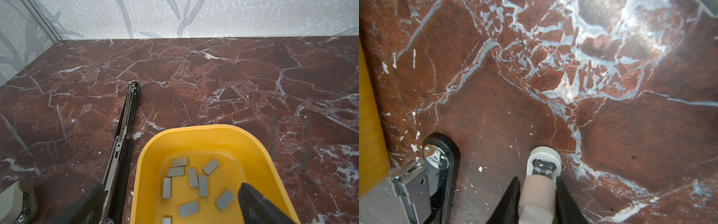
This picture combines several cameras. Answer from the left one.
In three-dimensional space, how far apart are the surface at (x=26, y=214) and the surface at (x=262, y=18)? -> roughly 69.7 centimetres
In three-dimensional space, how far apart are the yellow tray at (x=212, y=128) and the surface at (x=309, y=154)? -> roughly 17.2 centimetres
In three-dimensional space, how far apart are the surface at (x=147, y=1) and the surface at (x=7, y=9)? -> roughly 52.2 centimetres
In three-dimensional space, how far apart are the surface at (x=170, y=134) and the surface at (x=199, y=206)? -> roughly 10.4 centimetres
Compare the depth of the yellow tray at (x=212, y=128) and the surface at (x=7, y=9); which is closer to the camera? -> The yellow tray at (x=212, y=128), I think.
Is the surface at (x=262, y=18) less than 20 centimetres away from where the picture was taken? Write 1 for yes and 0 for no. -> 0
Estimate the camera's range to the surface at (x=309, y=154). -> Maybe 23.5 centimetres.
